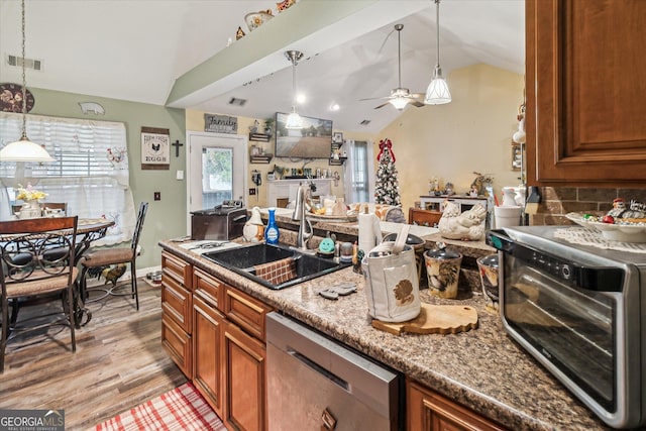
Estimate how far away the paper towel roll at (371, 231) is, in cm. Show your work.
Endpoints: (364, 213), (364, 255)
Real size: about 19.2 cm
Apparent size = 255 - 213 = 42 px
Focal length: about 340 px
Distance from the camera = focal length * real size / apparent size = 340 * 19.2 / 42 = 155.4 cm
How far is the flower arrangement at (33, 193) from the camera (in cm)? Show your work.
Endpoints: (16, 194), (47, 194)
Real size: about 28.1 cm
Apparent size = 47 - 16 = 31 px
Distance from the camera = focal length * real size / apparent size = 340 * 28.1 / 31 = 308.2 cm
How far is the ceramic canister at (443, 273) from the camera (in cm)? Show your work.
Endpoints: (444, 248), (444, 298)
Real size: about 18.9 cm
Apparent size = 298 - 248 = 50 px
Distance from the camera = focal length * real size / apparent size = 340 * 18.9 / 50 = 128.5 cm
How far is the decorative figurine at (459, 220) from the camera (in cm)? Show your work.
Endpoints: (438, 222), (485, 222)
Real size: about 20.0 cm
Apparent size = 485 - 438 = 47 px
Distance from the camera = focal length * real size / apparent size = 340 * 20.0 / 47 = 144.7 cm
